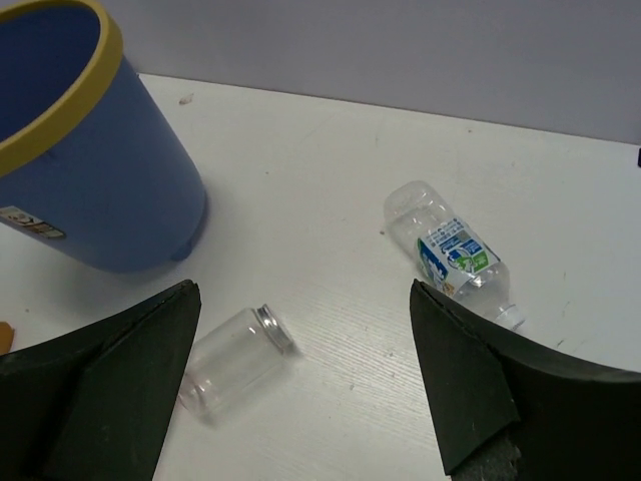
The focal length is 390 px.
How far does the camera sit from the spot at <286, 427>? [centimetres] 42.6 centimetres.
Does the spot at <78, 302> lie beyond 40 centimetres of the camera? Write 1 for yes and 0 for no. 1
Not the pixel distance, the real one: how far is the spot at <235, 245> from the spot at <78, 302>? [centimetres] 24.6 centimetres.
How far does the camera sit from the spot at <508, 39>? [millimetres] 455 millimetres.
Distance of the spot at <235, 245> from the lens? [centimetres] 55.3 centimetres.
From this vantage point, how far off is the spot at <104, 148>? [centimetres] 36.7 centimetres.
